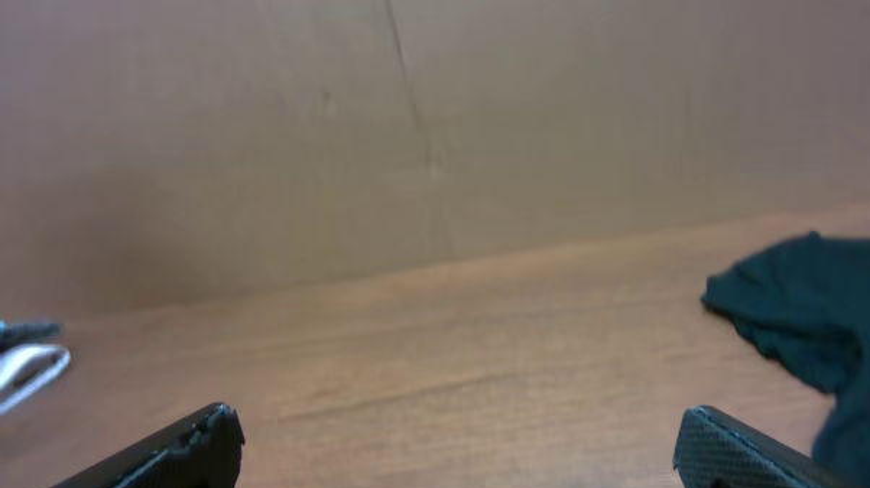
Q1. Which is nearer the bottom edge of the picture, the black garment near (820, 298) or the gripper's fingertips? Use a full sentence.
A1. The gripper's fingertips are closer to the bottom edge than the black garment near (820, 298).

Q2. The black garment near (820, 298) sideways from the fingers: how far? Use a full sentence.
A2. Lining my fingers up with the black garment near (820, 298) takes a sideways move of 29 centimeters right.

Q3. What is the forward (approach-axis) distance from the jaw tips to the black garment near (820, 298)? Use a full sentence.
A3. The along-axis distance from the fingertips to the black garment near (820, 298) works out to 26 centimeters.

